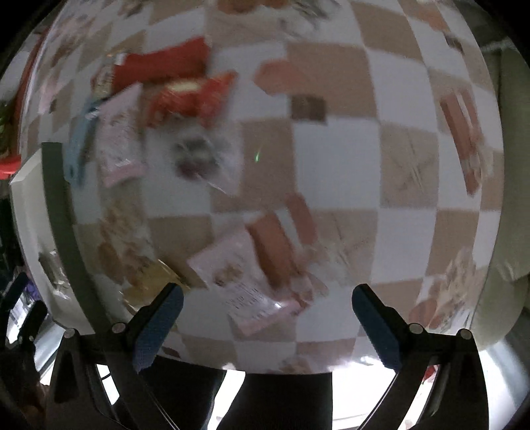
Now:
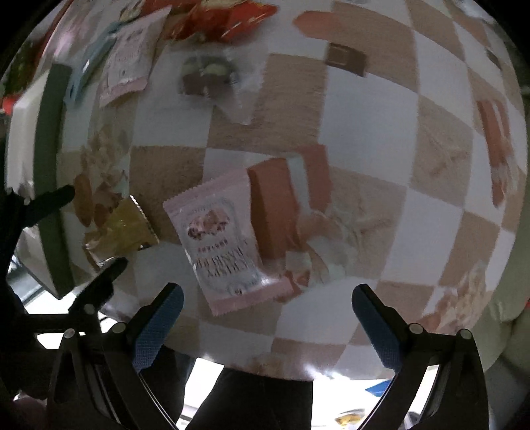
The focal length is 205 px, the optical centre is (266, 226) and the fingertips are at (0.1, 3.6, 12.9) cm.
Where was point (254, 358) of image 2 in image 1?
[284, 361]
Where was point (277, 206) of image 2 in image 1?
[275, 249]
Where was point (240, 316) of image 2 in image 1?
[266, 332]
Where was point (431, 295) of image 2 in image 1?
[421, 286]
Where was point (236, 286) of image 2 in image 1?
[257, 312]
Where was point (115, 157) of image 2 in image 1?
[133, 228]
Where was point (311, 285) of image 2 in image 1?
[315, 299]
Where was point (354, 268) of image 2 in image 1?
[346, 280]
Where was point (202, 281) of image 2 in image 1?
[231, 314]
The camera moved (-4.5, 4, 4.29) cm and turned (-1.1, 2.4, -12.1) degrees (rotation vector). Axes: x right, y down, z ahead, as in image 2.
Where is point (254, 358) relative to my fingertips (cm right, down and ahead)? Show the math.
Same point in image 1: (284, 361)
Lens distortion: too large to triangulate
Depth ≈ 15.5 cm
Right of the camera ≈ -1.1 cm
Down from the camera ≈ 11.8 cm
Offset = (right, down, depth) − fingertips = (-1.1, 11.8, 15.5) − (0.1, 3.6, 12.9) = (-1.2, 8.2, 2.6) cm
Between the fingers? no
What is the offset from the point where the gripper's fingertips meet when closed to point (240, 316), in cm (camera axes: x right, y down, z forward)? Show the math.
Same point in image 1: (266, 332)
Lens distortion: too large to triangulate
Depth ≈ 14.1 cm
Right of the camera ≈ -1.9 cm
Down from the camera ≈ 6.7 cm
Offset = (right, down, depth) − fingertips = (-1.9, 6.7, 14.1) − (0.1, 3.6, 12.9) = (-2.0, 3.1, 1.2) cm
Between the fingers? no
